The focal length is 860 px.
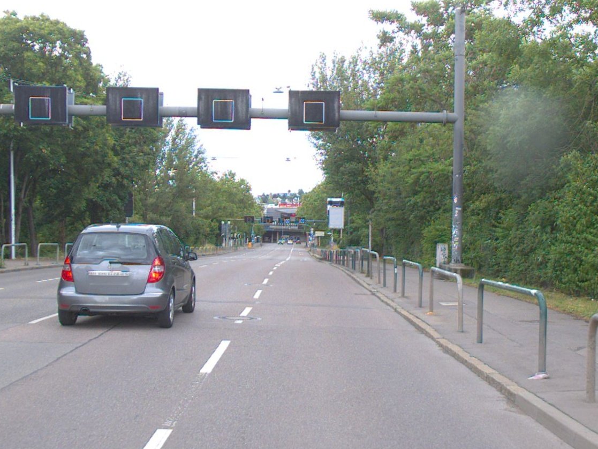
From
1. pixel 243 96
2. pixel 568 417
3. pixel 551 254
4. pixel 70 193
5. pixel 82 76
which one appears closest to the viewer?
pixel 568 417

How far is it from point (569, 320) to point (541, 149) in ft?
38.2

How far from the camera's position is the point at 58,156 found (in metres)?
44.1

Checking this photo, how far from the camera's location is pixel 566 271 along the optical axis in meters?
20.7

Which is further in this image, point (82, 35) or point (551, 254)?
point (82, 35)

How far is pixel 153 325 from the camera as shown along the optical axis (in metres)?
12.8

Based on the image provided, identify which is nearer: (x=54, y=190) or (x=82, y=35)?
(x=82, y=35)

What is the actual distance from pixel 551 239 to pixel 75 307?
14340 millimetres

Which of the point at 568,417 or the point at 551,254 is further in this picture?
the point at 551,254

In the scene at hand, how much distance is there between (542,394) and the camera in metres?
8.11

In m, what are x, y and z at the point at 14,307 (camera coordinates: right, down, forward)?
(-5.60, 1.55, 17.15)

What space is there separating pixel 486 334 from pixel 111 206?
50.4 m

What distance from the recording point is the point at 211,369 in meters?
9.92

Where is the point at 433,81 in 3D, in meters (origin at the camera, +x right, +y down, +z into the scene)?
(6.14, -6.23, 39.39)

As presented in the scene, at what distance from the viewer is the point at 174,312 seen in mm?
16136

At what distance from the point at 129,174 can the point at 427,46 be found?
27212 millimetres

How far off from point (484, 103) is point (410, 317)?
22329 mm

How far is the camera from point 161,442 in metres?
6.52

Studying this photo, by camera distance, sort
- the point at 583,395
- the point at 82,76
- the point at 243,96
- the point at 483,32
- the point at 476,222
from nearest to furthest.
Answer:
1. the point at 583,395
2. the point at 483,32
3. the point at 243,96
4. the point at 476,222
5. the point at 82,76

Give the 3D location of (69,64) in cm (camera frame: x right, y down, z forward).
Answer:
(-1159, -772, 4400)

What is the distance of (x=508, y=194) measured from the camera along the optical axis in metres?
26.8

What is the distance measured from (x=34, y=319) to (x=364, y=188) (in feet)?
197

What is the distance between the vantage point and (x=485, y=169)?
1243 inches
